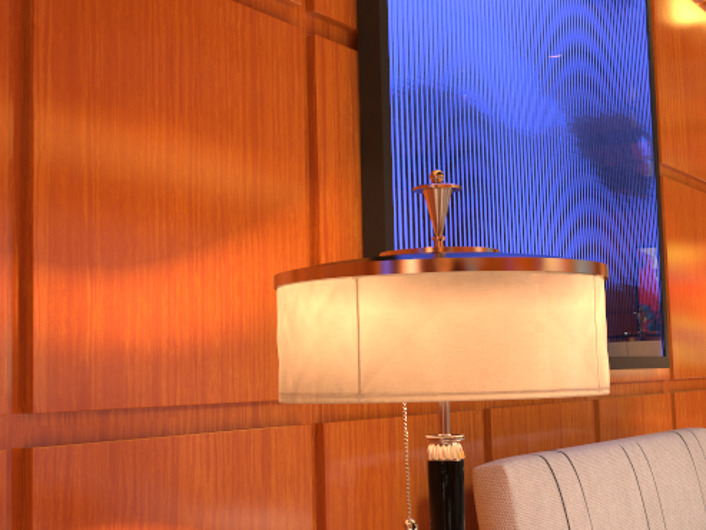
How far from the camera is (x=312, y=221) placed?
102 inches

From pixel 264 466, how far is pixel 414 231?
715 millimetres

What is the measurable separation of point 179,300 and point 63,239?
0.96 ft

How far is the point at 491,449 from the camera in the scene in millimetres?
3234

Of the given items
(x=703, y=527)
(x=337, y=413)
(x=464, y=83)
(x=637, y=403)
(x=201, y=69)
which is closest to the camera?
(x=201, y=69)

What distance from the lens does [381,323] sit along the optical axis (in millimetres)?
1541

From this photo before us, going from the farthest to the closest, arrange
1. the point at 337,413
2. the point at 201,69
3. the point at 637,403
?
the point at 637,403 > the point at 337,413 > the point at 201,69

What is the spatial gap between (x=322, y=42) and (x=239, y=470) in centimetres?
92

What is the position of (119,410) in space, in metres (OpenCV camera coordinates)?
(-0.38, 0.24, 2.07)

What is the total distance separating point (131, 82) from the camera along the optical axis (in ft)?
6.94

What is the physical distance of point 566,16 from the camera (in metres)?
3.77

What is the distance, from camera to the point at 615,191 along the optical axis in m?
4.04

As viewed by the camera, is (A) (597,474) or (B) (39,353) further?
(A) (597,474)

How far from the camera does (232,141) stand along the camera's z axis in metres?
2.35

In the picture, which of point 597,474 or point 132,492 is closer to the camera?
point 132,492

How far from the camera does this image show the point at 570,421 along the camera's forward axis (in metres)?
3.71

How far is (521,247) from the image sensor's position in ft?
11.0

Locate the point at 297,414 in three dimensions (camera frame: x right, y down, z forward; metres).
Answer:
(-0.11, 0.29, 2.52)

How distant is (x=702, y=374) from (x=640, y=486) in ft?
5.61

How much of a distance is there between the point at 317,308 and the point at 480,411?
1.66 metres

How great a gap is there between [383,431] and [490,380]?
1.26 metres

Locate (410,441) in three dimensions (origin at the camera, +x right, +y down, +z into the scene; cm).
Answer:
(13, 40, 286)

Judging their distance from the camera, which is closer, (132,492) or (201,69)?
(132,492)
